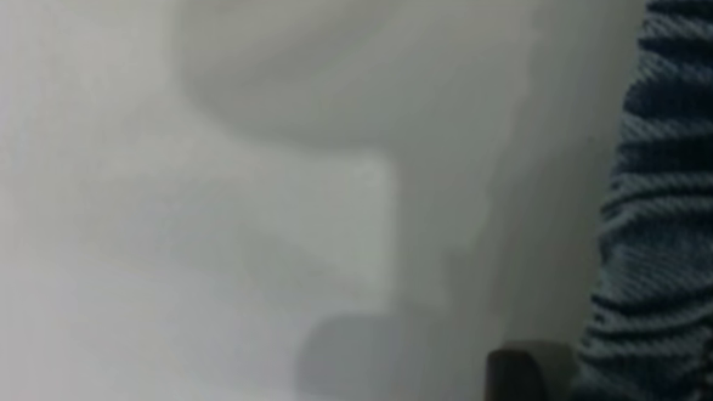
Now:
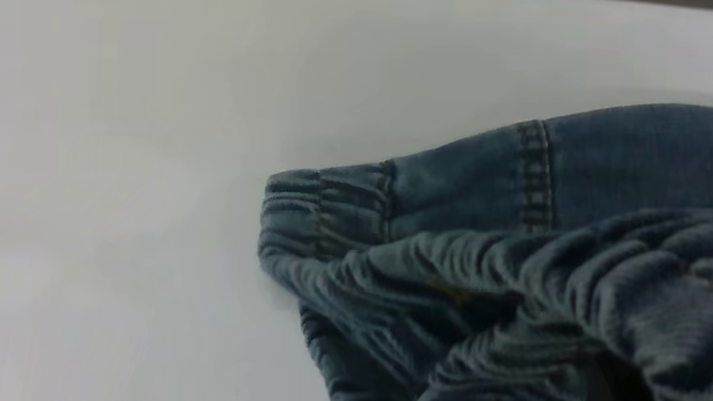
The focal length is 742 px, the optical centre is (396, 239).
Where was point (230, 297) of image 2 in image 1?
out of view
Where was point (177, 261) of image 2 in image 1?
out of view
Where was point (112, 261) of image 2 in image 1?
out of view
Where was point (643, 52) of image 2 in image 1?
out of view
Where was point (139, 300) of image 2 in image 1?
out of view
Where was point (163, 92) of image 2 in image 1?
out of view
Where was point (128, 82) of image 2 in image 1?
out of view
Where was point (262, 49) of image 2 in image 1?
out of view
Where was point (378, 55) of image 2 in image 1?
out of view
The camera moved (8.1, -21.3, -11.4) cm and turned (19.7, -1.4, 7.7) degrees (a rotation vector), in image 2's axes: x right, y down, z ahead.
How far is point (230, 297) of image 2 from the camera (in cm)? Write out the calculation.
In image 1: out of view, so can't triangulate
Estimated depth ≈ 26.1 cm
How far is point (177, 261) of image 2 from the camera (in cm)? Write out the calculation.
In image 1: out of view, so can't triangulate
Estimated depth ≈ 26.2 cm
